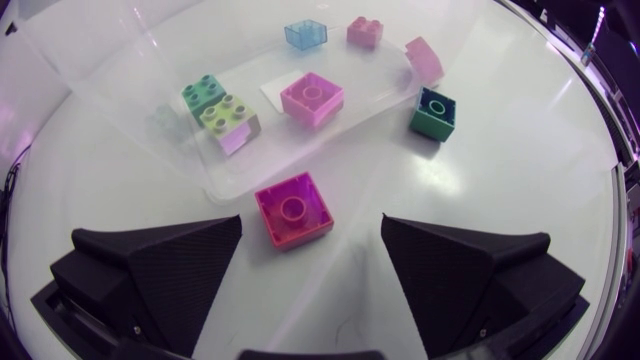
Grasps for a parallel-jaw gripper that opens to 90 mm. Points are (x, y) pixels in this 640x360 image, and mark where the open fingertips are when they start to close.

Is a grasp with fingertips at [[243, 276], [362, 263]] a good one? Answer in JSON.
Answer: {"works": false, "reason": "misses"}

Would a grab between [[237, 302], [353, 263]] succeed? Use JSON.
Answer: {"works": false, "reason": "misses"}

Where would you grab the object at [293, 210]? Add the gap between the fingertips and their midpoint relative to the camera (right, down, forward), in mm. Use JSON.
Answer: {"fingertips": [[252, 236], [338, 198]], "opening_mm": 54, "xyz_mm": [-8, 31, 125]}

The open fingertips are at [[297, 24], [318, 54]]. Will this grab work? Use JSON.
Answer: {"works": true}

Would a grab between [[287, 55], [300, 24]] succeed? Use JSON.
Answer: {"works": true}

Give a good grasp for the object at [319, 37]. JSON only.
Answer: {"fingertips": [[284, 47], [333, 26]]}

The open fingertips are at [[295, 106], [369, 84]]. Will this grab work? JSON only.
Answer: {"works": false, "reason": "finger_hits_object"}

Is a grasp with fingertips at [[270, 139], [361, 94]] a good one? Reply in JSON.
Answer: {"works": true}

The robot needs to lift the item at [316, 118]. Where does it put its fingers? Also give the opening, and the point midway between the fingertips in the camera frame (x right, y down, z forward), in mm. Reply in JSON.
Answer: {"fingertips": [[269, 121], [349, 93]], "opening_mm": 66, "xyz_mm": [0, -43, 166]}

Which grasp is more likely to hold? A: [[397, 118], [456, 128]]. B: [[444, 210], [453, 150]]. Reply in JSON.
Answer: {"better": "A", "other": "finger_hits_object"}

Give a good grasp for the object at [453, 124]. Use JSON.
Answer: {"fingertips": [[398, 106], [458, 134]]}

